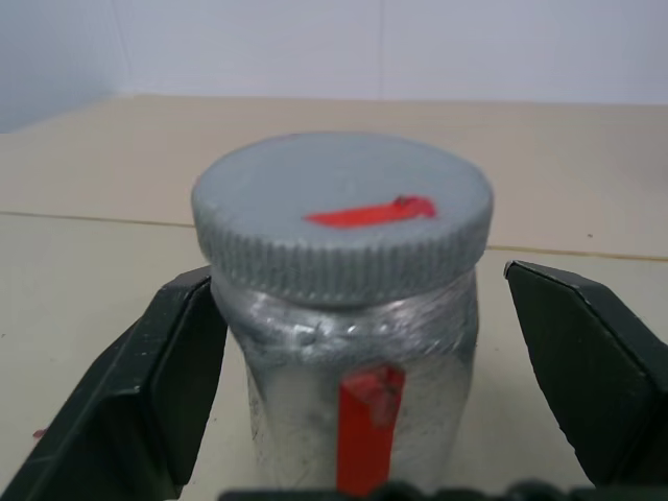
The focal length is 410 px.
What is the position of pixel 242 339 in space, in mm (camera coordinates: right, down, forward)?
(-15, 14, 68)

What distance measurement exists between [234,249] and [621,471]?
0.07 meters

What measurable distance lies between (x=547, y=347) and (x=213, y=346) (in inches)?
2.62

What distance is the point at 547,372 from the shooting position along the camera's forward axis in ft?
0.27

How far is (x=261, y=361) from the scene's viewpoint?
66mm

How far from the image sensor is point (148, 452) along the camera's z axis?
0.203ft

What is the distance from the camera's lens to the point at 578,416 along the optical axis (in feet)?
0.24

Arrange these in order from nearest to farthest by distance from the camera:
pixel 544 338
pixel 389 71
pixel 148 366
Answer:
pixel 148 366 < pixel 544 338 < pixel 389 71

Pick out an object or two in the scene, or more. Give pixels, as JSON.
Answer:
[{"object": "jar", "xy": [354, 386]}]

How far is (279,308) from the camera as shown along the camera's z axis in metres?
0.06

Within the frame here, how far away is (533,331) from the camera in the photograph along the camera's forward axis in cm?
8.8

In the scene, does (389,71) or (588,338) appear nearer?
(588,338)

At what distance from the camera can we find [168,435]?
6.3 centimetres

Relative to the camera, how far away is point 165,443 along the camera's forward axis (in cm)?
6.3

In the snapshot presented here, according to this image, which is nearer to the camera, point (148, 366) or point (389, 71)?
point (148, 366)

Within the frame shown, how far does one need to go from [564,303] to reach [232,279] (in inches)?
2.39

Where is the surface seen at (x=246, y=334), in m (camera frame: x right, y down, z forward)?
(-0.014, 0.013, 0.066)
